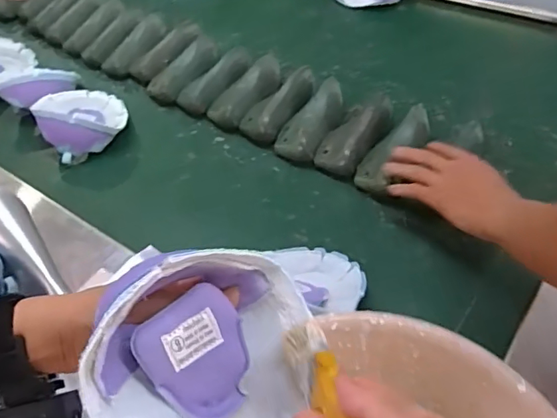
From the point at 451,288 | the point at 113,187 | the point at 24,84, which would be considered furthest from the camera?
the point at 24,84

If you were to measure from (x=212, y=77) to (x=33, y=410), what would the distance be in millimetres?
659

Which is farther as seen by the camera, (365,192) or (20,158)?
(20,158)

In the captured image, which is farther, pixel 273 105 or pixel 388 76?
pixel 388 76

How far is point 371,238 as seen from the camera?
0.684 metres

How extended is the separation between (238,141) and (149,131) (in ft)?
0.559

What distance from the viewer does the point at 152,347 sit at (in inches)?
11.76

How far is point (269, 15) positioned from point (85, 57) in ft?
1.287

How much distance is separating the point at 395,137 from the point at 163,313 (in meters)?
0.548

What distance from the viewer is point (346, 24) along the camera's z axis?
1.053 m

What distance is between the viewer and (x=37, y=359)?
13.77 inches

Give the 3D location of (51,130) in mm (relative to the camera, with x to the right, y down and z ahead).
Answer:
(-370, -128, 827)

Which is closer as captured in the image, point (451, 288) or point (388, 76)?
point (451, 288)

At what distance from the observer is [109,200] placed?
30.41 inches

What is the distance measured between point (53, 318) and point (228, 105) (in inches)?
22.45

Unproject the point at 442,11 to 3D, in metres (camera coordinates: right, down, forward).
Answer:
(0.328, -0.395, 1.036)

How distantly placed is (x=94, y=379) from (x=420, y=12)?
0.990 metres

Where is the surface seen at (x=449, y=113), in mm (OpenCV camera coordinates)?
(278, -156, 848)

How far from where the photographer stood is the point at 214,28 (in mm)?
1057

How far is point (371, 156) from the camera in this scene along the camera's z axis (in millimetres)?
764

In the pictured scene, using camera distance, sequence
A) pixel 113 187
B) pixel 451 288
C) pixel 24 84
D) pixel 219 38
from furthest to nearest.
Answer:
1. pixel 219 38
2. pixel 24 84
3. pixel 113 187
4. pixel 451 288

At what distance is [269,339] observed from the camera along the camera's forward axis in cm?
33.9

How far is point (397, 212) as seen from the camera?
0.726m
